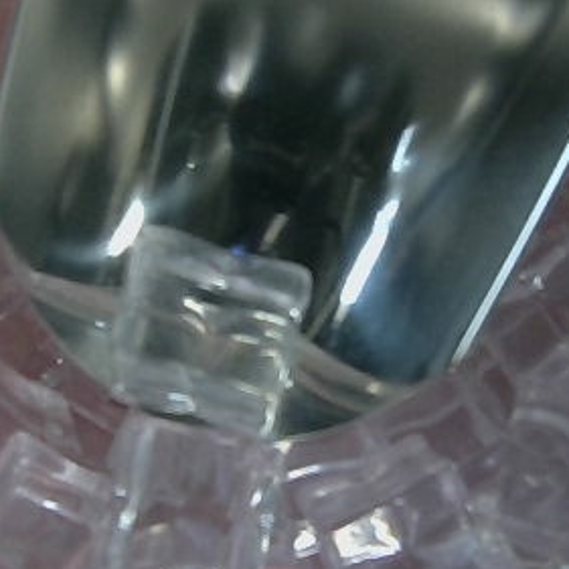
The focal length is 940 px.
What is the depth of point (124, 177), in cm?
17.6
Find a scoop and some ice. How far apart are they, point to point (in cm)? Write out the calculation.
Scoop: pixel (324, 29), depth: about 16.2 cm
Ice: pixel (195, 365), depth: about 16.7 cm
Difference in the image plane: about 6.3 cm
Depth difference = 16.7 - 16.2 = 0.5 cm
Distance = sqrt(difference in the image plane^2 + depth difference^2) = sqrt(6.3^2 + 0.5^2) = 6.3 cm
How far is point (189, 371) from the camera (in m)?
0.167
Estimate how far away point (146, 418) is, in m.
0.163
